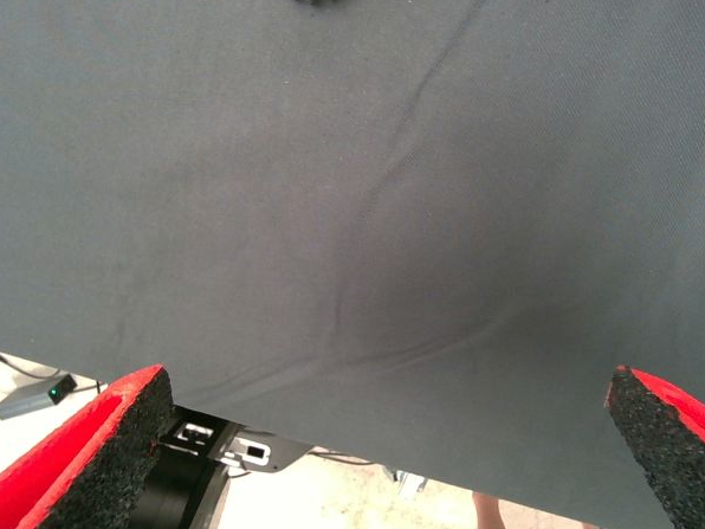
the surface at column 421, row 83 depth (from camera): 0.202 m.
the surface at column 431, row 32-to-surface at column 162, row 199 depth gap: 0.033 m.
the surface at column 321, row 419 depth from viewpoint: 0.264 m.
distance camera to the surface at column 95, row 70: 0.209 m.
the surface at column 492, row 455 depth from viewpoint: 0.264 m.
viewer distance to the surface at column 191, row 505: 0.489 m.
